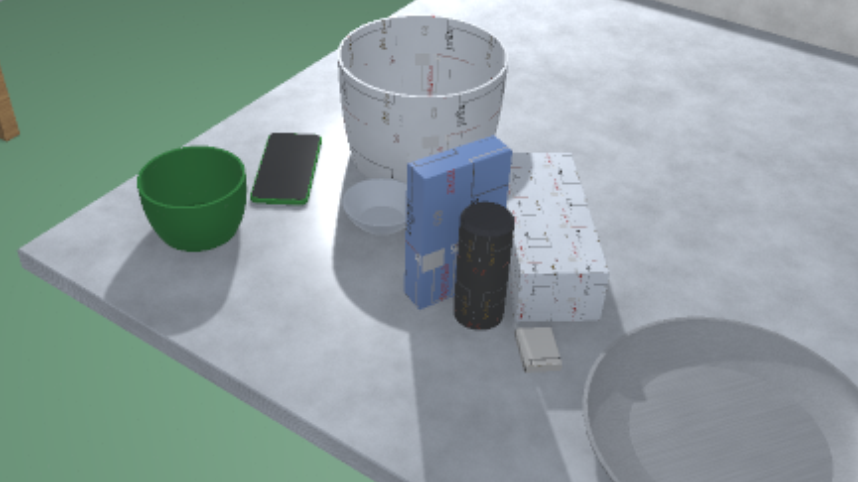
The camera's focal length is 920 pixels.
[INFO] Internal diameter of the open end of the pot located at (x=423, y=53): 20.0 cm
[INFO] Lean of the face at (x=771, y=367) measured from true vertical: 71°
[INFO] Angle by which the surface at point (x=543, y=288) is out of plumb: 0°
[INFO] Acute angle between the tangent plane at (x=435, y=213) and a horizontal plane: 90°
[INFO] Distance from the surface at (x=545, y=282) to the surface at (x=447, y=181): 14.9 cm
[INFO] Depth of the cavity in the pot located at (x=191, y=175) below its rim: 7.1 cm
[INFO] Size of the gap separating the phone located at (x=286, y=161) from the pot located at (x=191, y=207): 2.3 cm
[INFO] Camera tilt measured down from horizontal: 40°
